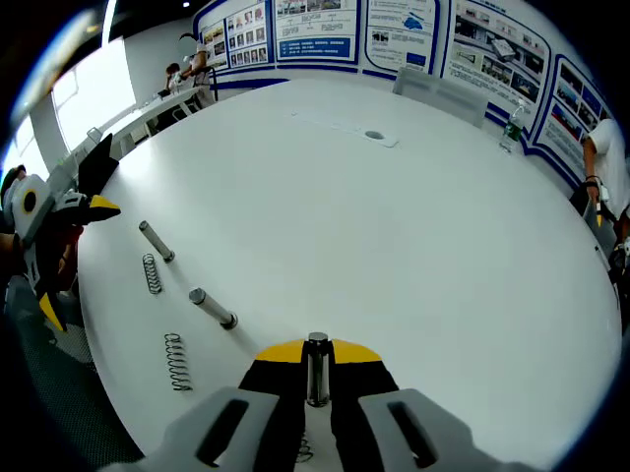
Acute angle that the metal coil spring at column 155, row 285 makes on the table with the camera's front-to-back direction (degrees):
40 degrees
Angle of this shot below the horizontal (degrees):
51 degrees
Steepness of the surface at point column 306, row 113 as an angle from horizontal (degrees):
0 degrees
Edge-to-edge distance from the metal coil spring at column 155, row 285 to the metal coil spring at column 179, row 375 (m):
0.050 meters
